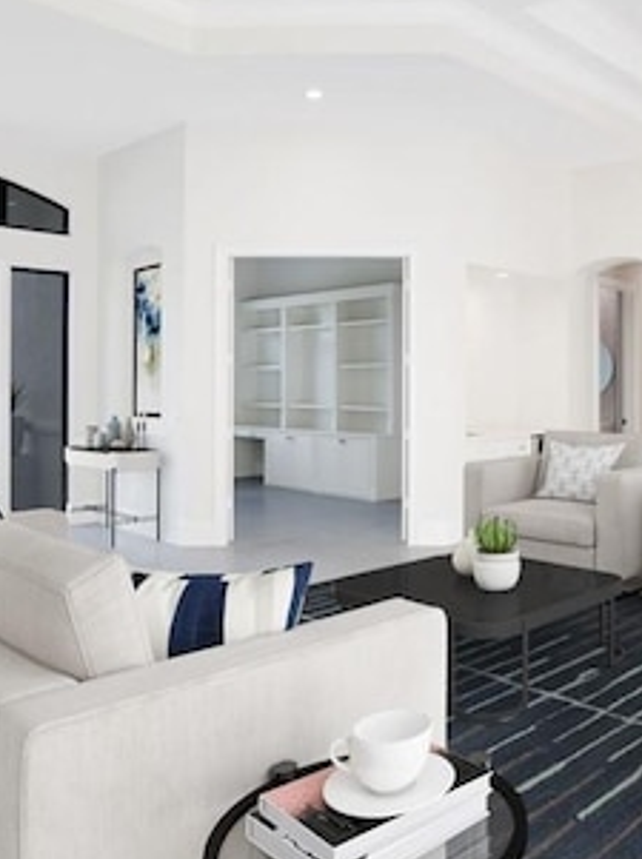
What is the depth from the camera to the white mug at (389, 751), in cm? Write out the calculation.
Edge pixels: (335, 745), (431, 745)
Actual size across the view: about 15.4 cm
Size in the image = 431 - 335 = 96 px
Focal length: about 850 px
Depth = focal length * actual size / size in the image = 850 * 15.4 / 96 = 136.4 cm
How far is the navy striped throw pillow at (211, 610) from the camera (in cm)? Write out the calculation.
Edge pixels: (132, 584), (313, 573)
Actual size across the view: about 37.4 cm
Size in the image = sqrt((313 - 132)^2 + (584 - 573)^2) = 181 px
Depth = focal length * actual size / size in the image = 850 * 37.4 / 181 = 175.6 cm
